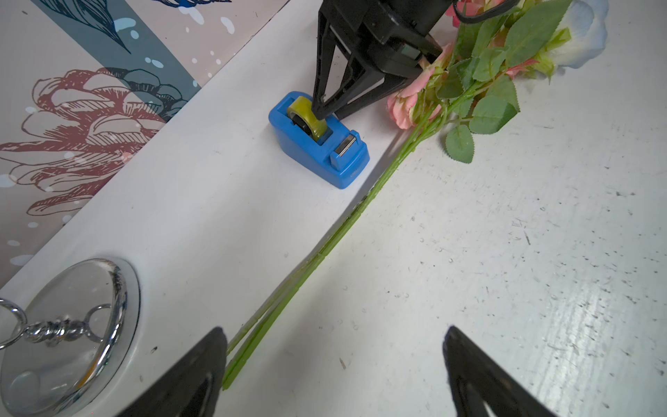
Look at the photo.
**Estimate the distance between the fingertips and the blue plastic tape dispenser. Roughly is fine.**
8 inches.

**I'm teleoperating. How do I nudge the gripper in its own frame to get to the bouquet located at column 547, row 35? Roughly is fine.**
Right by 8 inches; up by 5 inches; forward by 8 inches.

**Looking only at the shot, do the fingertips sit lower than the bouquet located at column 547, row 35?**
Yes.

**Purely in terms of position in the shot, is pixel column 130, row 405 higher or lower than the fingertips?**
Lower.

